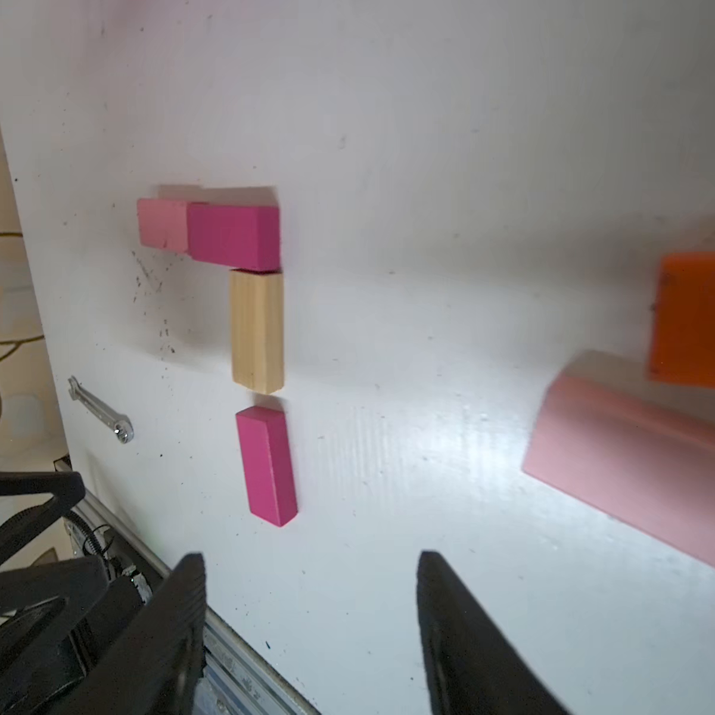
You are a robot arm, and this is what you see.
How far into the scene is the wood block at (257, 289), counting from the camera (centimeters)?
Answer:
Roughly 19.8 cm.
